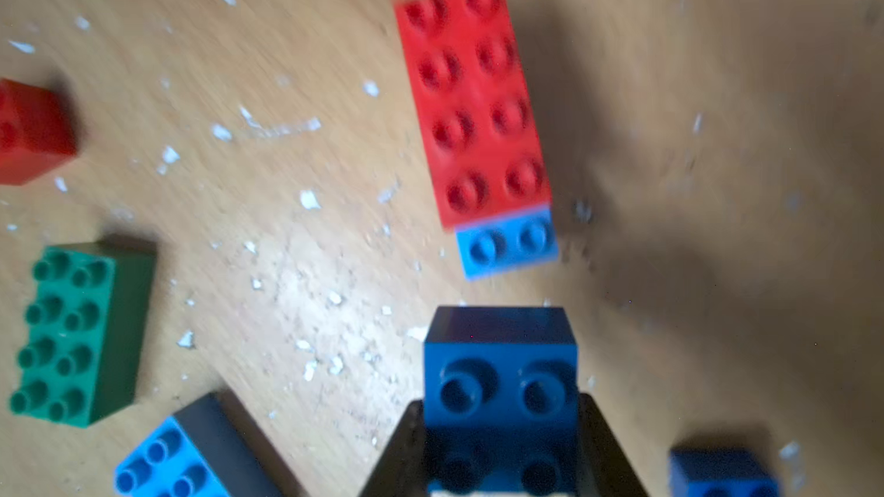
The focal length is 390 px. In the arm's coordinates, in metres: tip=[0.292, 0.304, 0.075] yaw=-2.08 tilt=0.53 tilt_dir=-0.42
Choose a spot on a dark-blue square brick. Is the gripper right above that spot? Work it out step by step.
Dark-blue square brick: at (500, 383)
Going straight down, the gripper lands at: (485, 421)
Offset right in the image ≈ 0.004 m
Offset up in the image ≈ 0.014 m
Image right, in the arm's axes = (cos(yaw), sin(yaw)) = (cos(-2.08), sin(-2.08)) = (-0.487, -0.873)
Image up, in the arm's axes = (-sin(yaw), cos(yaw)) = (0.873, -0.487)
Move = offset right · image right + offset up · image up = 0.004 · (-0.487, -0.873) + 0.014 · (0.873, -0.487) = (0.010, -0.010) m
New position = tip + move = (0.292, 0.304) + (0.010, -0.010) = (0.302, 0.294) m
Distance to move = √(0.010² + (-0.010)²) = 0.014 m
Lined up (within 0.02 m)? 0.014 < 0.02, so yes
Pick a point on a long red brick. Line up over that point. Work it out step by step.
Long red brick: at (474, 99)
Going straight down, the gripper lands at: (485, 421)
Offset right in the image ≈ -0.004 m
Offset up in the image ≈ 0.077 m
Image right, in the arm's axes = (cos(yaw), sin(yaw)) = (cos(-2.08), sin(-2.08)) = (-0.487, -0.873)
Image up, in the arm's axes = (-sin(yaw), cos(yaw)) = (0.873, -0.487)
Move = offset right · image right + offset up · image up = -0.004 · (-0.487, -0.873) + 0.077 · (0.873, -0.487) = (0.069, -0.034) m
New position = tip + move = (0.292, 0.304) + (0.069, -0.034) = (0.361, 0.270) m
Distance to move = √(0.069² + (-0.034)²) = 0.077 m
Lined up to begin with (within 0.02 m)? 0.077 ≥ 0.02, so no
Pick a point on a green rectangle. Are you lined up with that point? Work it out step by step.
Green rectangle: at (80, 335)
Going straight down, the gripper lands at: (485, 421)
Offset right in the image ≈ -0.167 m
Offset up in the image ≈ 0.002 m
Image right, in the arm's axes = (cos(yaw), sin(yaw)) = (cos(-2.08), sin(-2.08)) = (-0.487, -0.873)
Image up, in the arm's axes = (-sin(yaw), cos(yaw)) = (0.873, -0.487)
Move = offset right · image right + offset up · image up = -0.167 · (-0.487, -0.873) + 0.002 · (0.873, -0.487) = (0.083, 0.145) m
New position = tip + move = (0.292, 0.304) + (0.083, 0.145) = (0.375, 0.449) m
Distance to move = √(0.083² + 0.145²) = 0.167 m
Lined up (within 0.02 m)? 0.167 ≥ 0.02, so no
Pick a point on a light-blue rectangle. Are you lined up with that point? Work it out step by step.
Light-blue rectangle: at (197, 480)
Going straight down, the gripper lands at: (485, 421)
Offset right in the image ≈ -0.113 m
Offset up in the image ≈ -0.048 m
Image right, in the arm's axes = (cos(yaw), sin(yaw)) = (cos(-2.08), sin(-2.08)) = (-0.487, -0.873)
Image up, in the arm's axes = (-sin(yaw), cos(yaw)) = (0.873, -0.487)
Move = offset right · image right + offset up · image up = -0.113 · (-0.487, -0.873) + (-0.048) · (0.873, -0.487) = (0.013, 0.122) m
New position = tip + move = (0.292, 0.304) + (0.013, 0.122) = (0.305, 0.426) m
Distance to move = √(0.013² + 0.122²) = 0.123 m
Lined up (within 0.02 m)? 0.123 ≥ 0.02, so no
